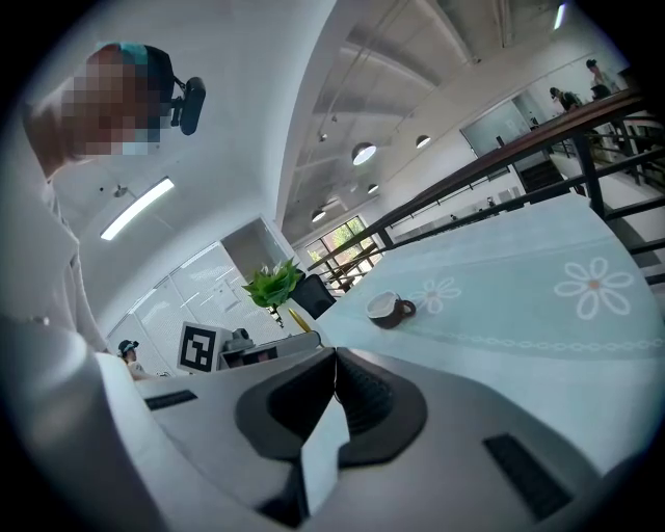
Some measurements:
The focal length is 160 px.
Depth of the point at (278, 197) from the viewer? 2.23m.
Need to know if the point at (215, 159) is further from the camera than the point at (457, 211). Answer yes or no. No.
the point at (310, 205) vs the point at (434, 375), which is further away The point at (310, 205).
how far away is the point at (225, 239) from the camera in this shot 2.56m.
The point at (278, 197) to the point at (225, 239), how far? 1.33m.
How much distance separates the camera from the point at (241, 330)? 0.22m.
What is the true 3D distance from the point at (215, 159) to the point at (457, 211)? 6.52m.
